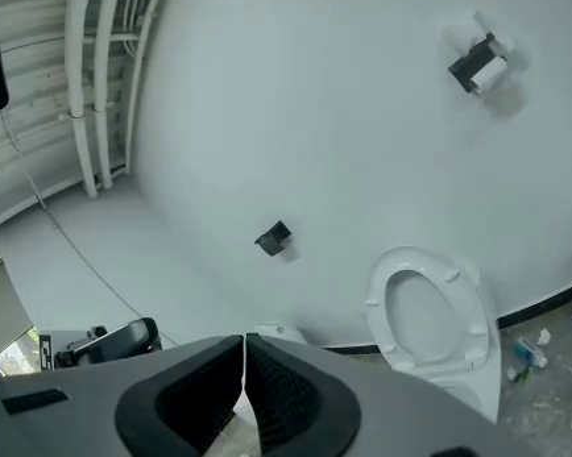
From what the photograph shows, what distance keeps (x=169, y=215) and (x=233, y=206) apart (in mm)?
873

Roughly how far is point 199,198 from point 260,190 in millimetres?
534

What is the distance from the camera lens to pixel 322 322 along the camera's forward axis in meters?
1.288

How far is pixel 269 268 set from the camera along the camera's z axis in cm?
129.1

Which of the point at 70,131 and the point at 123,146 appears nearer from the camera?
the point at 70,131

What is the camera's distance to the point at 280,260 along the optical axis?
1206mm

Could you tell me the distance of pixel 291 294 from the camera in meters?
1.303

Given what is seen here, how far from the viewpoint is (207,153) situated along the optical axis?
1069 millimetres

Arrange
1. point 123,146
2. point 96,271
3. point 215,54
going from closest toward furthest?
point 215,54, point 96,271, point 123,146

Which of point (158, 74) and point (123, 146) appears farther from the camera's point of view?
point (123, 146)

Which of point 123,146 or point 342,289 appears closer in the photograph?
point 342,289

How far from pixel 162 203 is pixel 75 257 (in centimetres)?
92.1

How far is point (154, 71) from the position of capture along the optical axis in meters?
0.908

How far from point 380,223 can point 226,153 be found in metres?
0.828

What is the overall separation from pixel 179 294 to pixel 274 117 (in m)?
1.568

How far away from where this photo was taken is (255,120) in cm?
84.3

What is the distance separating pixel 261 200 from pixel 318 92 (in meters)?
0.581

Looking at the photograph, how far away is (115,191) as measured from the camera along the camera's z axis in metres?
1.538

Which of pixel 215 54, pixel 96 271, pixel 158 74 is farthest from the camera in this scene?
pixel 96 271

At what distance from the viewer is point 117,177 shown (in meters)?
1.610

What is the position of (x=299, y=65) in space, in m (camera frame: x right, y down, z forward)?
(0.077, -0.616, 0.651)

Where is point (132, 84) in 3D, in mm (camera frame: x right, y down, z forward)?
(-973, -1003, 928)

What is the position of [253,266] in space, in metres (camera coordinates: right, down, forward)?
(-0.222, 0.269, 1.364)
